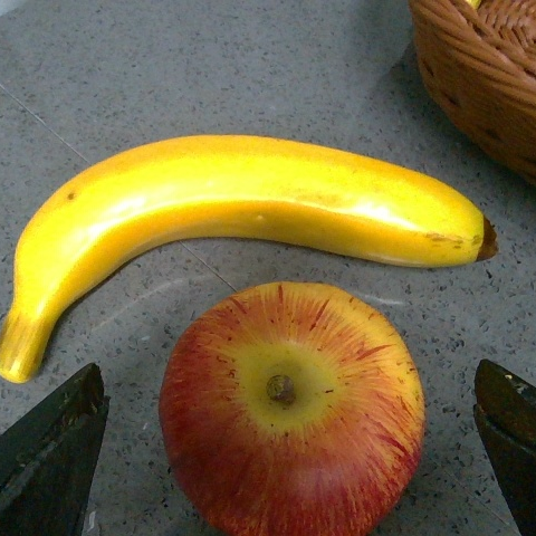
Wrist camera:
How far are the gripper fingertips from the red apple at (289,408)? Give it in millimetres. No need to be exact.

11 mm

